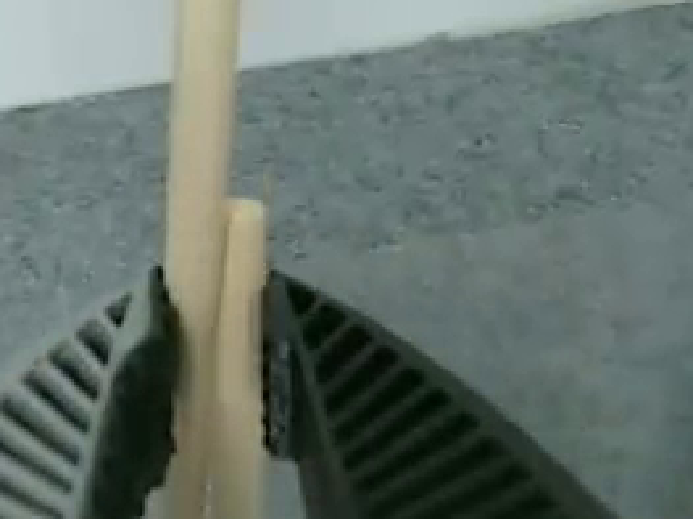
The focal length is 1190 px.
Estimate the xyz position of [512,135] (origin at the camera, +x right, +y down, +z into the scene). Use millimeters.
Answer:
(72, -54, 521)

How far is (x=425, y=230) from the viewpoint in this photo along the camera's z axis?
48.8 cm

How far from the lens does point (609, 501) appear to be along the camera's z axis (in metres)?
0.429

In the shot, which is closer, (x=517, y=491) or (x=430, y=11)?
(x=517, y=491)

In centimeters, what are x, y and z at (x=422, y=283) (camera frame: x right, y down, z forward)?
(3.0, 0.9, 47.3)

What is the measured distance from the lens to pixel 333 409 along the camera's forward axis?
110 millimetres

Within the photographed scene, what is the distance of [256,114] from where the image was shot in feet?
1.695

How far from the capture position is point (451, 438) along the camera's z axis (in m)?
0.105

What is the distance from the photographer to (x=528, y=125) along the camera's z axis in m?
0.526

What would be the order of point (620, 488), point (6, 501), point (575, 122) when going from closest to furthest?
point (6, 501) < point (620, 488) < point (575, 122)

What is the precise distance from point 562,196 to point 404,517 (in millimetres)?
419

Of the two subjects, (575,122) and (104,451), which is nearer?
(104,451)

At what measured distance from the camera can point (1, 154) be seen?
1.619ft

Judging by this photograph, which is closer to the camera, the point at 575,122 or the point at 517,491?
the point at 517,491

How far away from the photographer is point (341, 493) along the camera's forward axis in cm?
10.0

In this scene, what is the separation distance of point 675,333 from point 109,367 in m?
0.387

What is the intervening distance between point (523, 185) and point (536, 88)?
5.8 cm

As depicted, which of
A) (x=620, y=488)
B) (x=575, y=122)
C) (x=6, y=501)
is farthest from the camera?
(x=575, y=122)

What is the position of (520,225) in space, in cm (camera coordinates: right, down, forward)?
(7.1, -1.4, 49.4)

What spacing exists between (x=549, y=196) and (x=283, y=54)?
0.436 ft

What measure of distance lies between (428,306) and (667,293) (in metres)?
0.095

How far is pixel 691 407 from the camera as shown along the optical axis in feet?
1.483

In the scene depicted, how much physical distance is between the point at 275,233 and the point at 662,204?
0.163 meters
